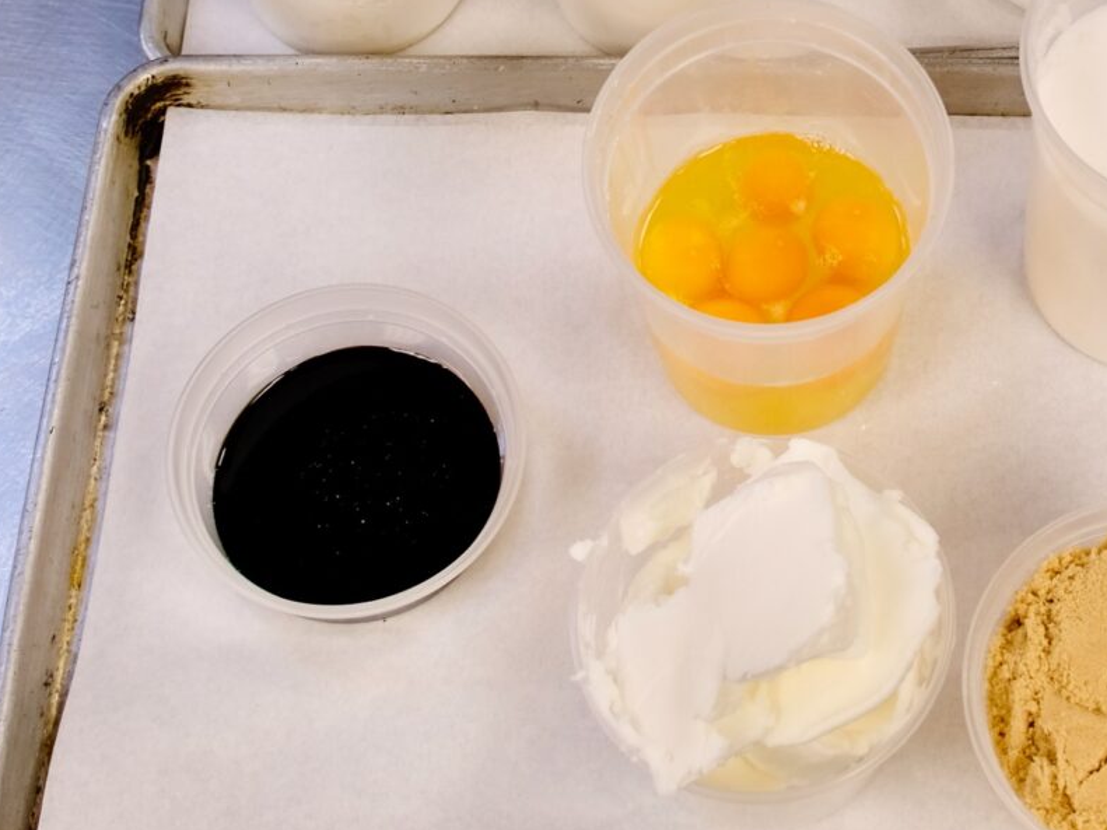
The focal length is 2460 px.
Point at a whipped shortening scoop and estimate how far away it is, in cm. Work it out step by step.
Position in the image: (763, 619)
Opposite edges: (582, 668), (943, 573)
Apparent size = √((943 − 582)² + (668 − 573)²) = 373 px
Actual size ≈ 11.3 cm
Distance = focal length × actual size ÷ apparent size = 2460 × 11.3 ÷ 373 = 74.5 cm
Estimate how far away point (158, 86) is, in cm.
89.9
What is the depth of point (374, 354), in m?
0.85
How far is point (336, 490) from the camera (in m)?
0.82
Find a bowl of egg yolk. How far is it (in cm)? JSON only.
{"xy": [769, 200], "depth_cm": 84.7}
